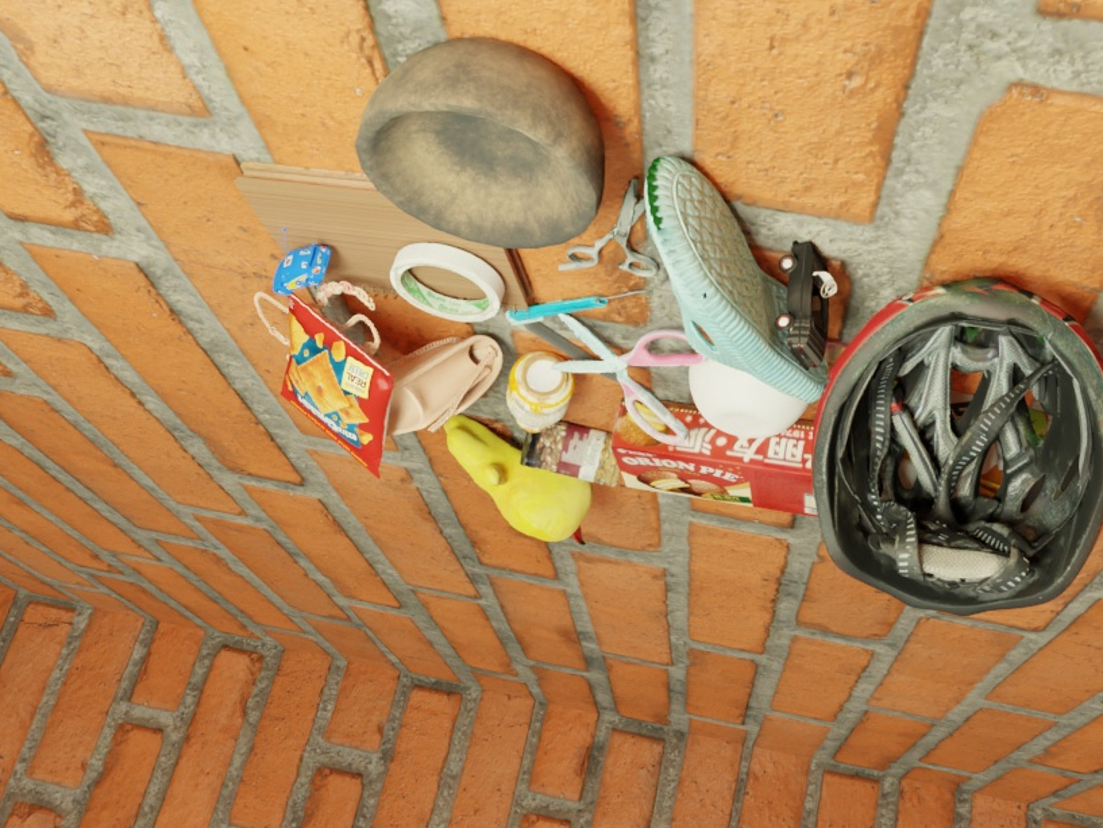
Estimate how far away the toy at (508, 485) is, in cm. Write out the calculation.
Opposite edges: (442, 428), (588, 510)
True size parallel to the image plane ≈ 18.5 cm
Size in the image = √((588 − 442)² + (510 − 428)²) = 167 px
Focal length ≈ 1240 px
Depth = focal length × true size ÷ size in the image = 1240 × 18.5 ÷ 167 = 137.4 cm
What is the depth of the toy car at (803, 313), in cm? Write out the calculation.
Opposite edges: (811, 241), (804, 367)
True size parallel to the image plane ≈ 9.1 cm
Size in the image = √((811 − 804)² + (367 − 241)²) = 126 px
Depth = focal length × true size ÷ size in the image = 1240 × 9.1 ÷ 126 = 89.6 cm
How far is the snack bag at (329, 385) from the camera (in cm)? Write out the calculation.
Opposite edges: (293, 296), (376, 475)
True size parallel to the image plane ≈ 17.4 cm
Size in the image = √((376 − 293)² + (475 − 296)²) = 197 px
Depth = focal length × true size ÷ size in the image = 1240 × 17.4 ÷ 197 = 109.5 cm
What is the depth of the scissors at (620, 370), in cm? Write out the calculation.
Opposite edges: (568, 330), (702, 358)
True size parallel to the image plane ≈ 12.2 cm
Size in the image = √((702 − 568)² + (358 − 330)²) = 137 px
Depth = focal length × true size ÷ size in the image = 1240 × 12.2 ÷ 137 = 110.4 cm
